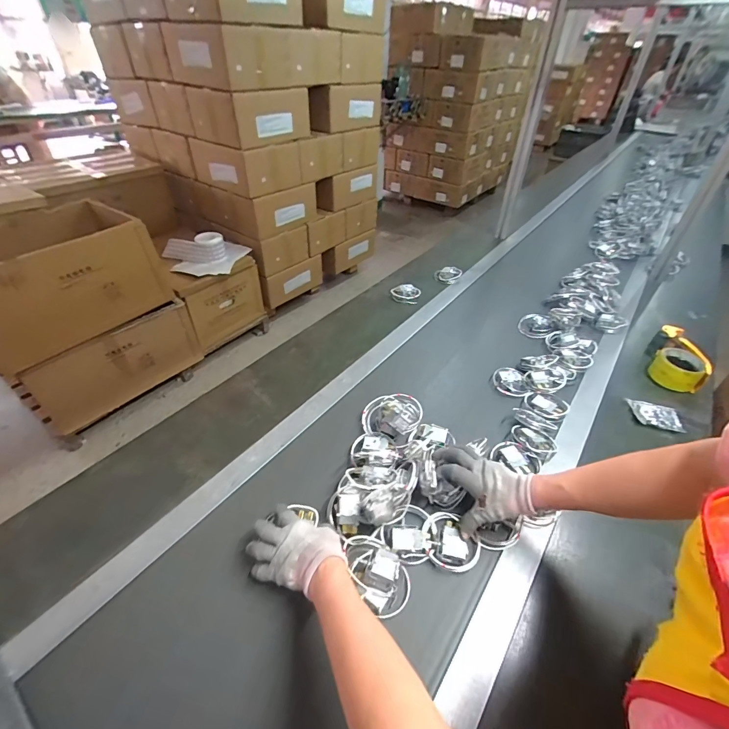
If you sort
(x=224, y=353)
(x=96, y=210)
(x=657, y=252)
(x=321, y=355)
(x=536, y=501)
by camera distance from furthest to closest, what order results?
(x=224, y=353) → (x=96, y=210) → (x=657, y=252) → (x=321, y=355) → (x=536, y=501)

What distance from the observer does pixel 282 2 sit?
1.648 m

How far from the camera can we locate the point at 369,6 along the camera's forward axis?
2.057m

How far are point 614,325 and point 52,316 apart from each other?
1.764m

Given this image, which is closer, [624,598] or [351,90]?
[624,598]

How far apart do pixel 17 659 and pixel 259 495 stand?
31.4cm

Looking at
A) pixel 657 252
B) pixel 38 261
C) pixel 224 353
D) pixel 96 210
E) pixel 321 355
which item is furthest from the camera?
pixel 224 353

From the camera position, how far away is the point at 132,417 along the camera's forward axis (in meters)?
1.656

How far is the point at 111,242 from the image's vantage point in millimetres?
1284

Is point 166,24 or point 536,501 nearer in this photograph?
point 536,501

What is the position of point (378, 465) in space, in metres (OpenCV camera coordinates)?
(0.023, 0.165, 0.603)

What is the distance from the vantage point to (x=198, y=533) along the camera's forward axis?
523 mm

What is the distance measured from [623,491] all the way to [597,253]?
4.196 feet

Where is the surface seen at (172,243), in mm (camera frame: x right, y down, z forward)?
(-947, -599, 1814)

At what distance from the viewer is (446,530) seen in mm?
540

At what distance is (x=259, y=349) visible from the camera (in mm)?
2155

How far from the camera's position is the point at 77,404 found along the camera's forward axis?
1459 mm

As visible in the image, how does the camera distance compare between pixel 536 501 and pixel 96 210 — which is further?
pixel 96 210

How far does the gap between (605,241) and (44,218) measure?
2164mm

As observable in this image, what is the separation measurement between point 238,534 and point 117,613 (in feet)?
0.518

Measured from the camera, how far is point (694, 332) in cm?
106.2

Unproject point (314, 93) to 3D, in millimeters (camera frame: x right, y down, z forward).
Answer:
(-255, -1373, 1863)

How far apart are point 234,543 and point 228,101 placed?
69.34 inches
